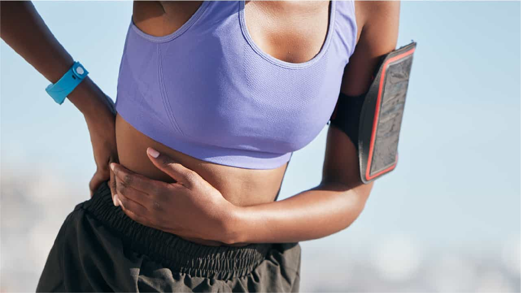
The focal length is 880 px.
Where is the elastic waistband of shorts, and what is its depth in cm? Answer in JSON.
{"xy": [175, 244], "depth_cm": 124.0}
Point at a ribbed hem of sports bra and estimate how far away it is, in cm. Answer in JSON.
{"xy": [190, 146], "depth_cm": 121.0}
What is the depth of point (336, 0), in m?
1.251
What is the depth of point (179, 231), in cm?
122.3
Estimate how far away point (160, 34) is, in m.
1.168
